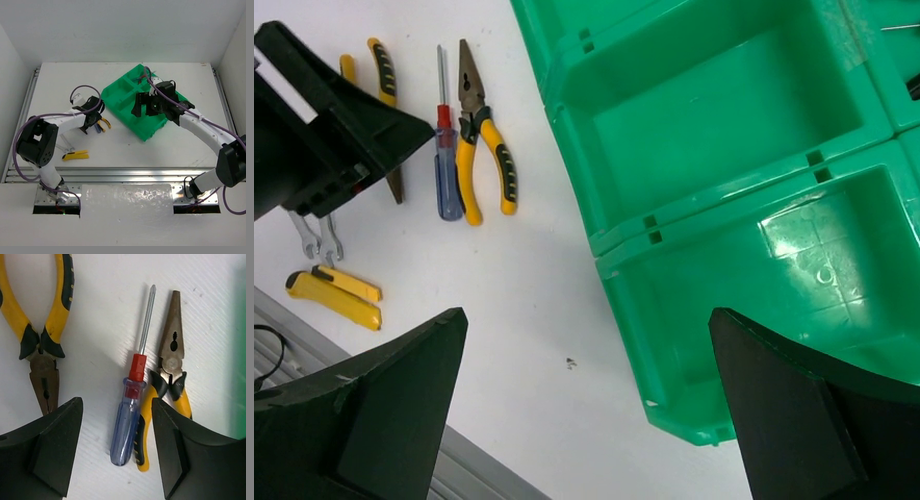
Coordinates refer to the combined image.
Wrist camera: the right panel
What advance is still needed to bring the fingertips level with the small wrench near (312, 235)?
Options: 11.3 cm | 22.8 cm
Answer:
22.8 cm
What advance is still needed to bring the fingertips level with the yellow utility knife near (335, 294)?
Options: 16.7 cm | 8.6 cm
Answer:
16.7 cm
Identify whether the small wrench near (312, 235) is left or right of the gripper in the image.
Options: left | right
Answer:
left
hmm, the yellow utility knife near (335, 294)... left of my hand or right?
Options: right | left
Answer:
left
